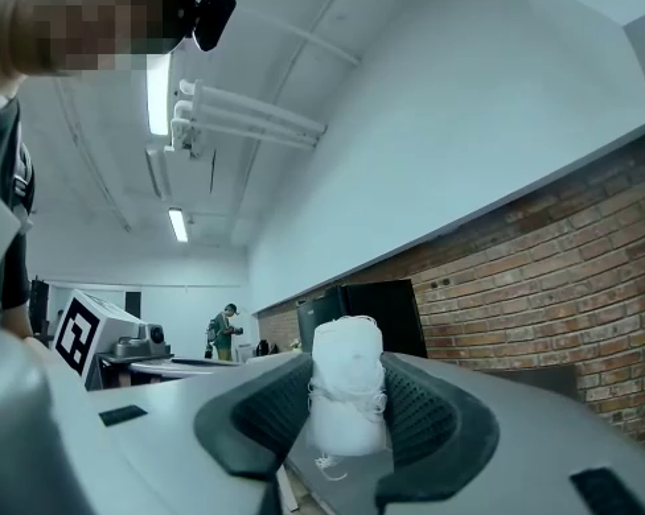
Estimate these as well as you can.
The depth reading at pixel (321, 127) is 1.76 meters.
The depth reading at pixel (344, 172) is 1.44 meters.
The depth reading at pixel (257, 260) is 3.85 meters.
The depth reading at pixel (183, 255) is 4.21 meters.
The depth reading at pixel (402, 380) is 0.08 meters.
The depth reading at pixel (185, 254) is 4.23 meters.
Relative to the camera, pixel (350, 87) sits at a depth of 1.41 meters.
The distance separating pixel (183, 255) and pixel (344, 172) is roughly 4.41 meters.
